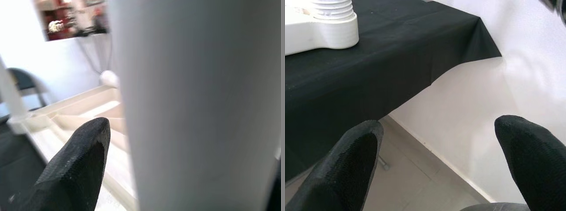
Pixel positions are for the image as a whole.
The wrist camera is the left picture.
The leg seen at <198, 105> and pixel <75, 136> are 55 millimetres apart.
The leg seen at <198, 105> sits 46 millimetres from the camera.
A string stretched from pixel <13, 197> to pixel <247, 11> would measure 311 millimetres.
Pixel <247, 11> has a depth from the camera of 37 millimetres.
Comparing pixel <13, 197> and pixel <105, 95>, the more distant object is pixel <105, 95>.
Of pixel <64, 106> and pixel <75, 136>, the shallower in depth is pixel <75, 136>.
